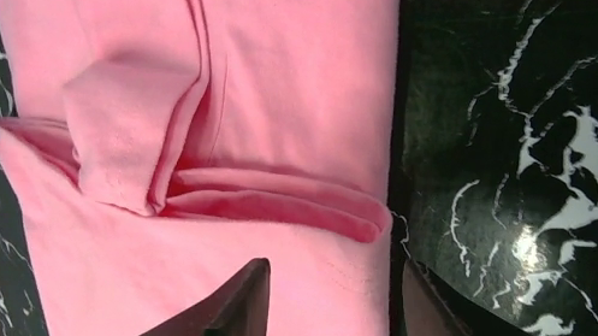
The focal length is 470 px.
[request] From the wrist camera view, how far is the pink cloth at (203, 58) from the fingertips (centimeters)?
[reply] 10.5
